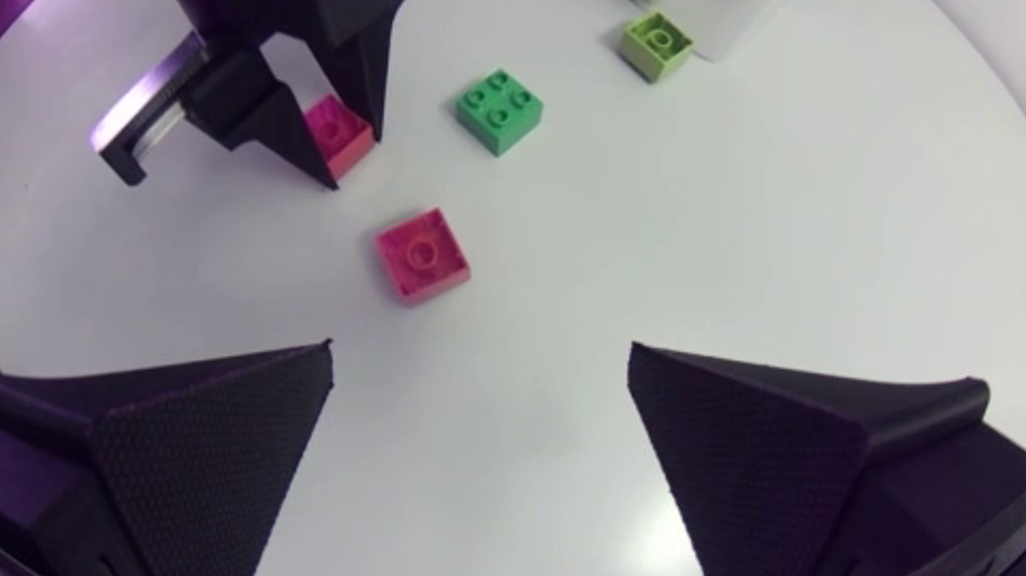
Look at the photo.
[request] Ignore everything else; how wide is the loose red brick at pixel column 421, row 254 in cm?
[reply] The physical width of the loose red brick at pixel column 421, row 254 comes out to 3.5cm.
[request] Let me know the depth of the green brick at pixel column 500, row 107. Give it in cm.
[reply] The camera sees the green brick at pixel column 500, row 107 at a depth of 23.5cm.
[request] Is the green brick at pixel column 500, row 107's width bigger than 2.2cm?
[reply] Yes.
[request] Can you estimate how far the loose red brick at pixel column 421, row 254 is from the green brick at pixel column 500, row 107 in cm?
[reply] The estimated distance from the loose red brick at pixel column 421, row 254 to the green brick at pixel column 500, row 107 is 8.3cm.
